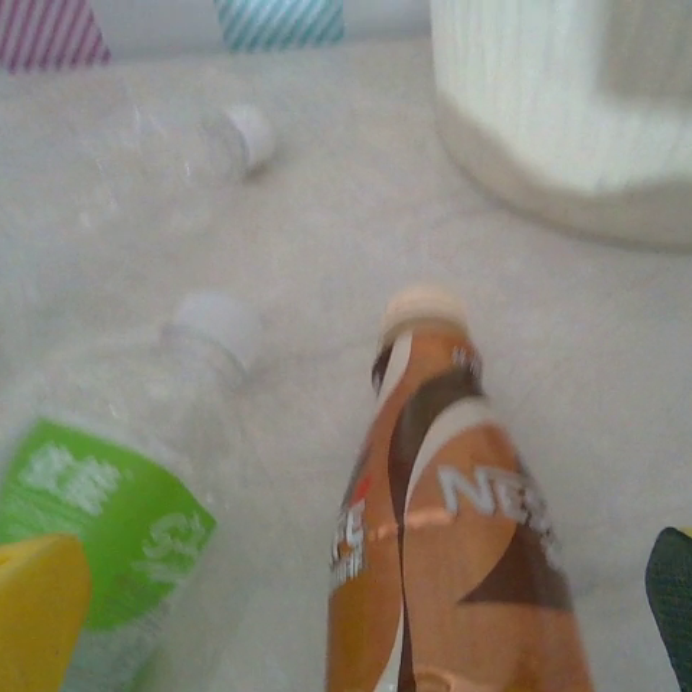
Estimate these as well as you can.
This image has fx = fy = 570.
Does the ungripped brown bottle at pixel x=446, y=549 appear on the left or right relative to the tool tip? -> Hmm, right.
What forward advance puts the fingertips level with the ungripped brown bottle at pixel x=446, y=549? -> About 2.1 cm.
